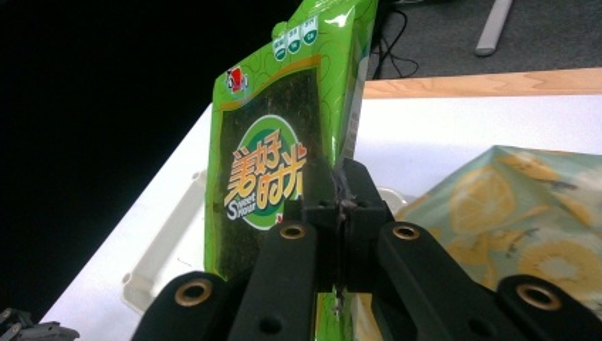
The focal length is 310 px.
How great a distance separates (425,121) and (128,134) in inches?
40.09

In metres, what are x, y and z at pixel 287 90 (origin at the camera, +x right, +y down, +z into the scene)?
(-0.006, -0.035, 0.135)

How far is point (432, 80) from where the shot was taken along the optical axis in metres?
0.442

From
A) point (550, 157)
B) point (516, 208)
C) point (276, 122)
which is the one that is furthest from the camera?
point (516, 208)

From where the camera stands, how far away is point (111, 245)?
0.514 meters

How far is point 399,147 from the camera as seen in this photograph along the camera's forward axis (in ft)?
1.217

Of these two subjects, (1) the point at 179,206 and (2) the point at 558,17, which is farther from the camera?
(2) the point at 558,17

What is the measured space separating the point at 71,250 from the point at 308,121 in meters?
1.108

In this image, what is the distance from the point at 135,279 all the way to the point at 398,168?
35.5cm

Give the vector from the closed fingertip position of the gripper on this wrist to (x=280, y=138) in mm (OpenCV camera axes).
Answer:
(-18, -21, 26)

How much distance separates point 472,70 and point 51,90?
1462 mm

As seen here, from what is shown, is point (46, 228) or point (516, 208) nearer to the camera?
point (516, 208)

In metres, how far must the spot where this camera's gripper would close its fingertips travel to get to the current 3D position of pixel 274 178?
0.032

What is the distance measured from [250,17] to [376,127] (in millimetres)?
1366

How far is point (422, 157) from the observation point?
1.145ft

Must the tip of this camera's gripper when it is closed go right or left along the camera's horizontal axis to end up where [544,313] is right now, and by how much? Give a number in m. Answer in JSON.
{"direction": "right", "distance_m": 0.031}

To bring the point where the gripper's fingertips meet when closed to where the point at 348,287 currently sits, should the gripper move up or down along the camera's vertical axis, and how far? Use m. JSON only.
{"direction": "down", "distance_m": 0.024}

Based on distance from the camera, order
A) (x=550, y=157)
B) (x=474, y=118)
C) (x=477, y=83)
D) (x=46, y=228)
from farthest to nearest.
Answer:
1. (x=46, y=228)
2. (x=477, y=83)
3. (x=474, y=118)
4. (x=550, y=157)

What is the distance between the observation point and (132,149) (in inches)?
42.40

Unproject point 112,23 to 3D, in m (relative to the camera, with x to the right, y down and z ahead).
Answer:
(-0.617, -0.482, 1.006)

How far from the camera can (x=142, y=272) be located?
0.402m

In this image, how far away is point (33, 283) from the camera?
0.864 metres

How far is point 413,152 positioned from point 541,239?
0.504 feet

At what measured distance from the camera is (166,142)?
118.5 centimetres

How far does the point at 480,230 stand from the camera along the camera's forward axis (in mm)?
197

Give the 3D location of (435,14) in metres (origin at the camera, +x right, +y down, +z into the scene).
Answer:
(0.687, -0.793, 1.566)

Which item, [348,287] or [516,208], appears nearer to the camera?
[348,287]
